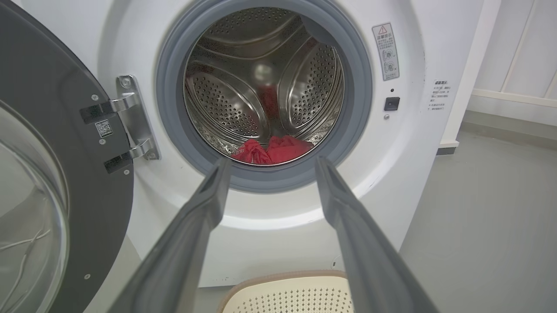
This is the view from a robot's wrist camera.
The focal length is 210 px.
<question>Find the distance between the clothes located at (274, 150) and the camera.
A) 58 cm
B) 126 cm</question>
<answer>A) 58 cm</answer>
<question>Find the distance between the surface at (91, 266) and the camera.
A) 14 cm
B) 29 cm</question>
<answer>B) 29 cm</answer>
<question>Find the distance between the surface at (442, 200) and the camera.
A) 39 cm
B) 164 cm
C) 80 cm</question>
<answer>C) 80 cm</answer>
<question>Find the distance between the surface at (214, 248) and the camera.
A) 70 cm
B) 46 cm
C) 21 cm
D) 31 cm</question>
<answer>B) 46 cm</answer>
